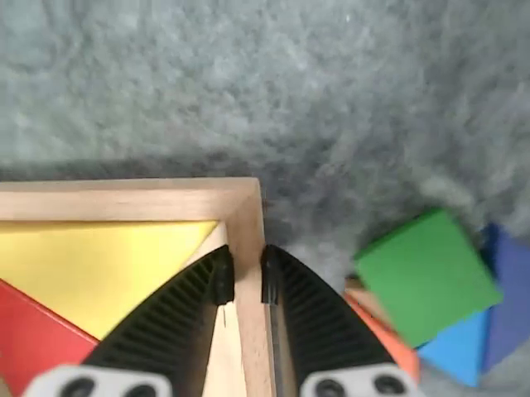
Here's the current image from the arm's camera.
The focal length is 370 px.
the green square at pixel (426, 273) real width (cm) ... 3.4
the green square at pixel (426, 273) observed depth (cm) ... 12.2
